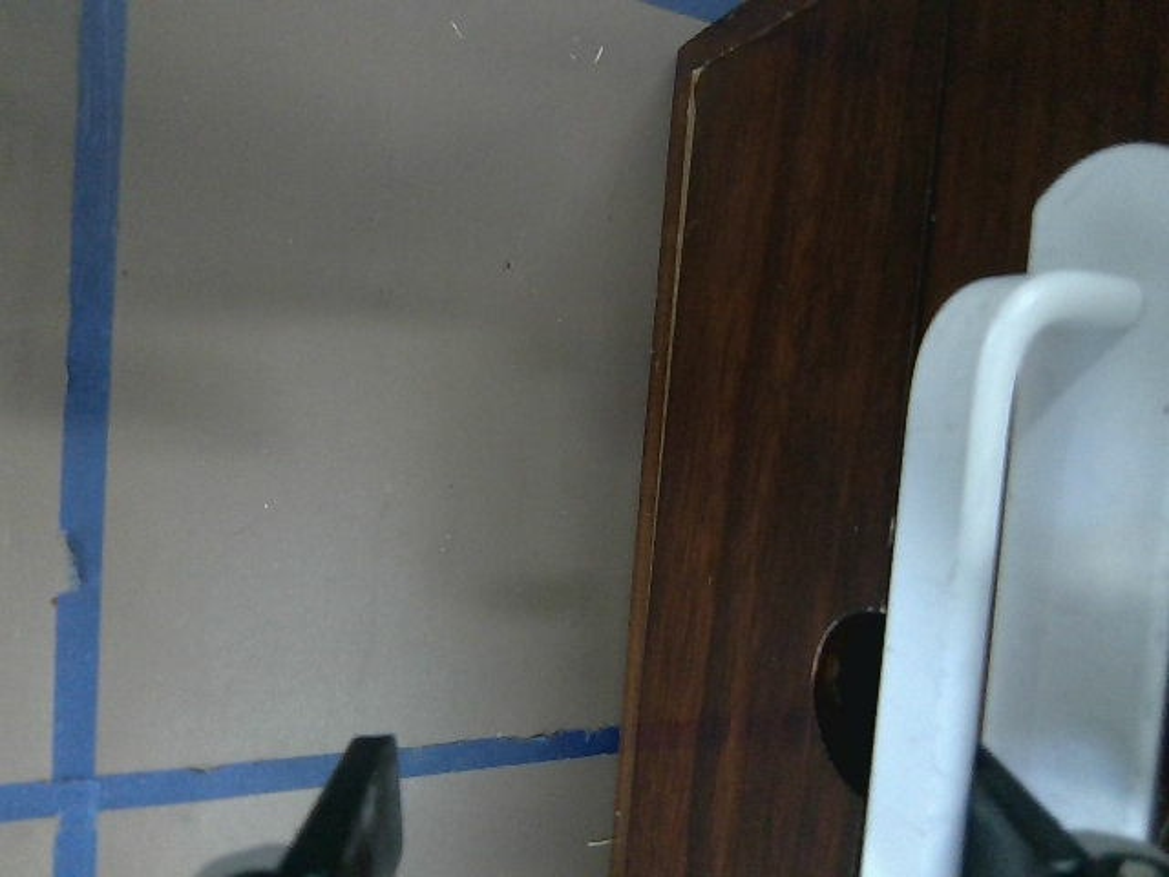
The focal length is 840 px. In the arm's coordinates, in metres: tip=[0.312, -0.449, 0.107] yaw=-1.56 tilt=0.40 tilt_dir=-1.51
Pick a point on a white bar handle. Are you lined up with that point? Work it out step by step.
White bar handle: pixel (950, 603)
Going straight down, the gripper lands at: (487, 603)
Offset right in the picture ~ 0.026 m
Offset up in the picture ~ 0.037 m
Picture right, in the arm's axes = (cos(yaw), sin(yaw)) = (cos(-1.56), sin(-1.56)) = (0.011, -1.000)
Picture up, in the arm's axes = (-sin(yaw), cos(yaw)) = (1.000, 0.011)
Move = offset right * picture right + offset up * picture up = 0.026 * (0.011, -1.000) + 0.037 * (1.000, 0.011) = (0.037, -0.026) m
Goal = tip + move = (0.312, -0.449) + (0.037, -0.026) = (0.349, -0.475) m
Length of the move = sqrt(0.037**2 + (-0.026)**2) = 0.045 m
Lined up (within 0.02 m)? 0.045 >= 0.02, so no
